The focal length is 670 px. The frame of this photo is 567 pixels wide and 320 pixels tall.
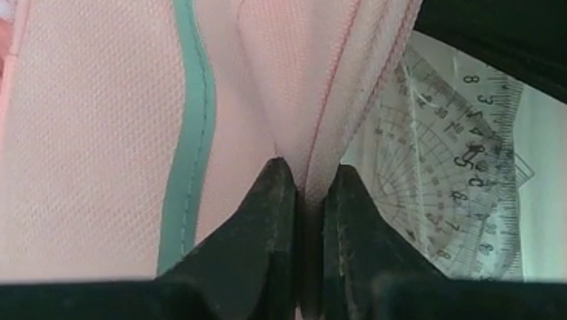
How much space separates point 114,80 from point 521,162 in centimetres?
13.2

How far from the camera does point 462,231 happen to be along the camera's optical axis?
0.706ft

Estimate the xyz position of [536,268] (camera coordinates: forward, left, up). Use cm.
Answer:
(21.9, -8.4, -3.6)

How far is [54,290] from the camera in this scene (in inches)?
1.38

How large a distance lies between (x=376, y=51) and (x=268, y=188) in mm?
34

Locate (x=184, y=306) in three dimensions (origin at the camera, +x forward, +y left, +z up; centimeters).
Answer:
(4.1, 0.6, -0.9)

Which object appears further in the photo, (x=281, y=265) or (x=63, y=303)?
(x=281, y=265)

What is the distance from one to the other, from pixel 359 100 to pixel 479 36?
5.2cm

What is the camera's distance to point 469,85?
209mm

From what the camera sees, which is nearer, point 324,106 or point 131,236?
point 324,106

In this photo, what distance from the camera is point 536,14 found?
0.505 ft

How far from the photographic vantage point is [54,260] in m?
0.236

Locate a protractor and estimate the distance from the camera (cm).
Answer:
[458,168], 21.3 cm

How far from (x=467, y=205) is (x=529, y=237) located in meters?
0.024

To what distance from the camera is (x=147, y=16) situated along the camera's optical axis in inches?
7.78

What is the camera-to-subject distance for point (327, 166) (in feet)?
0.427

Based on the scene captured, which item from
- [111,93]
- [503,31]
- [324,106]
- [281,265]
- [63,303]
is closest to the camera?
[63,303]

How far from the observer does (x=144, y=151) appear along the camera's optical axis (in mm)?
209
